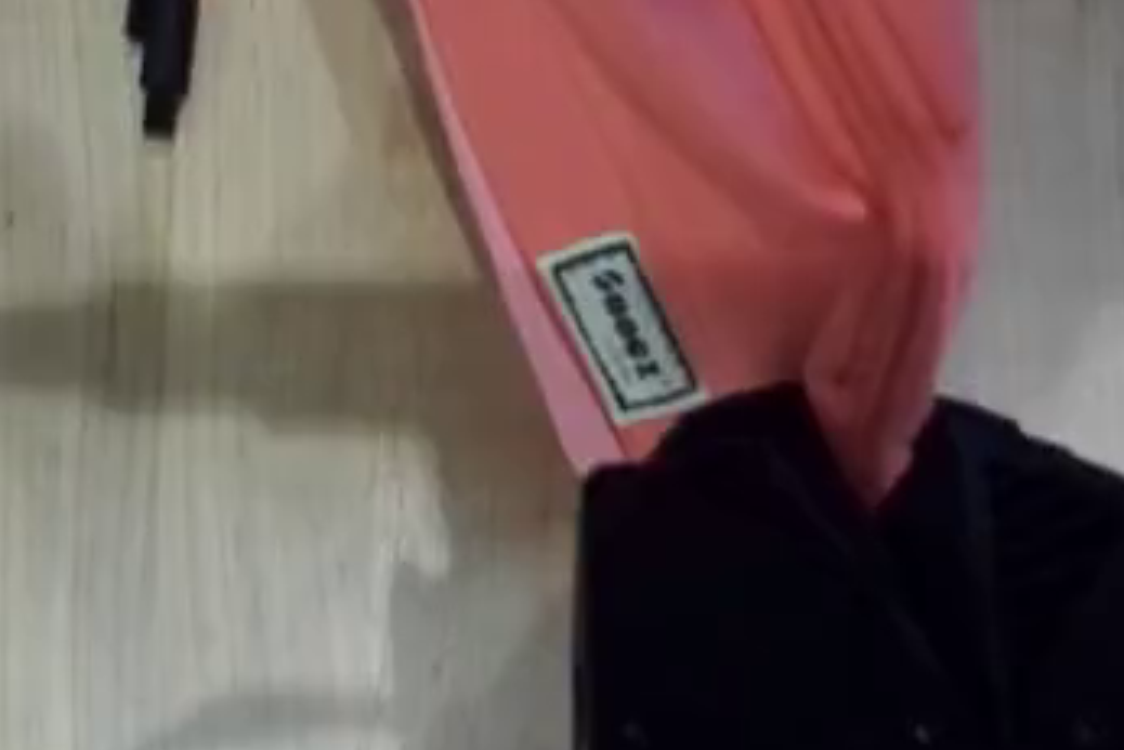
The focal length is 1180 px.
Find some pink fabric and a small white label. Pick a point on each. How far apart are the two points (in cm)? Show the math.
Pink fabric: at (739, 115), depth ≈ 18.5 cm
Small white label: at (596, 271), depth ≈ 20.2 cm
Difference in the image plane ≈ 3.2 cm
Depth difference = 20.2 − 18.5 = 1.7 cm
Total distance = √(difference in the image plane² + depth difference²) = √(3.2² + 1.7²) = 3.6 cm
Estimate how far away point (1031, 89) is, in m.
0.282
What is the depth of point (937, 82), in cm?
18.0
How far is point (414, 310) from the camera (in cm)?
26.0
